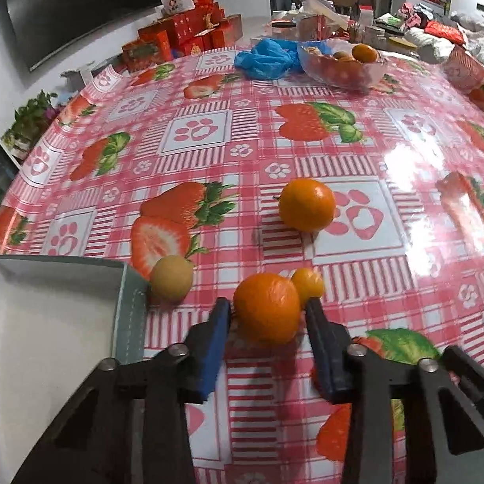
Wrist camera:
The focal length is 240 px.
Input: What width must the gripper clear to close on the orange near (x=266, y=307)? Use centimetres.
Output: About 3.0 cm.
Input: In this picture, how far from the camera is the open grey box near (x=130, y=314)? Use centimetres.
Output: About 11.5 cm.
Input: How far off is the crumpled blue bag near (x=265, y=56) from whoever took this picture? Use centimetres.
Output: About 27.3 cm.
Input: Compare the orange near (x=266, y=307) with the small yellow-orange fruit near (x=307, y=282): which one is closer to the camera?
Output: The orange.
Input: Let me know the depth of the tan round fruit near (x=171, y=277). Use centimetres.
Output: About 12.9 cm.
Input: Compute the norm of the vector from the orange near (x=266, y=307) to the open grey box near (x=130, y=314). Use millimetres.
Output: About 78 mm.
